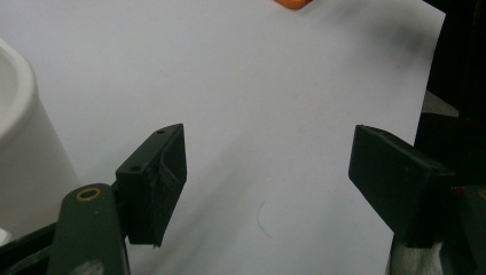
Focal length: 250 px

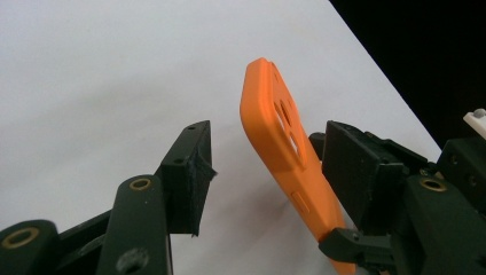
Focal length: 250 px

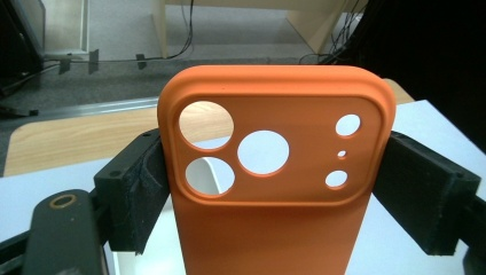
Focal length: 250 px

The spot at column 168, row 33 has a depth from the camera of 172 cm.
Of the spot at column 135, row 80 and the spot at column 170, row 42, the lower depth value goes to the spot at column 135, row 80.
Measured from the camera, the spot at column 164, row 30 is 150 cm away.
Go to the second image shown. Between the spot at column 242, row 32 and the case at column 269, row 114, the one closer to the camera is the case at column 269, row 114.
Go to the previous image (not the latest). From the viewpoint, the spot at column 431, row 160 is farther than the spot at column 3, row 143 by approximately 25 cm.
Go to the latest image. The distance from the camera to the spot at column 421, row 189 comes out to 7 cm.
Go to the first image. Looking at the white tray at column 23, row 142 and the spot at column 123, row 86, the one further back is the spot at column 123, row 86.
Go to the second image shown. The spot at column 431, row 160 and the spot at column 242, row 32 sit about 38 cm from each other.
